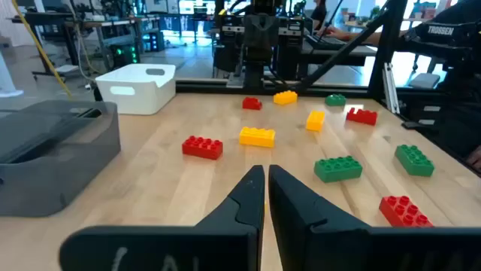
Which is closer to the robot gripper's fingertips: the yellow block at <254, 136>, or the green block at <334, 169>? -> The green block
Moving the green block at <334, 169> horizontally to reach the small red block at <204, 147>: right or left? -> Left
